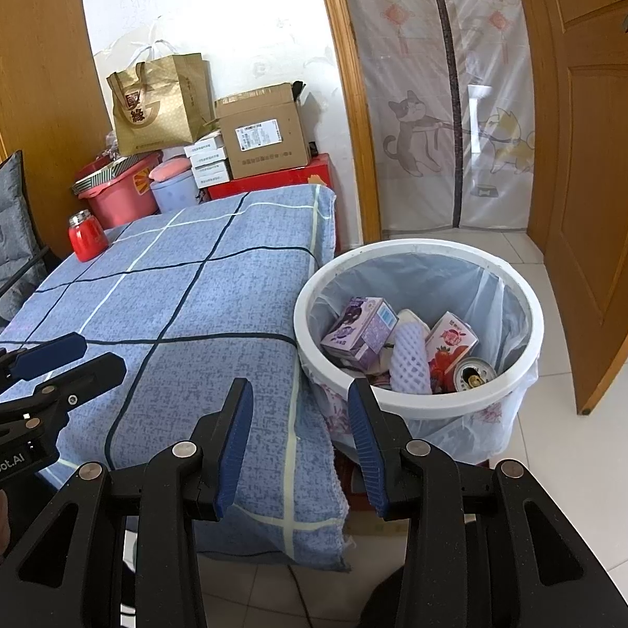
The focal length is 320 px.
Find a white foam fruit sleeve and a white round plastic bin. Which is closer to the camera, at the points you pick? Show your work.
White foam fruit sleeve: pixel (410, 357), depth ≈ 28.5 cm
White round plastic bin: pixel (415, 406), depth ≈ 20.1 cm
Comparison: 20.1 < 28.5
Answer: white round plastic bin
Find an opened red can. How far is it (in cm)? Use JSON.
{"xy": [473, 375], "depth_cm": 25.4}
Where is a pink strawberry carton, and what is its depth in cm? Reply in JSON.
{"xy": [449, 341], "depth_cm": 33.3}
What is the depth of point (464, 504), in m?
0.062
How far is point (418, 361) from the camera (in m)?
0.278
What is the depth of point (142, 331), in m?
0.337
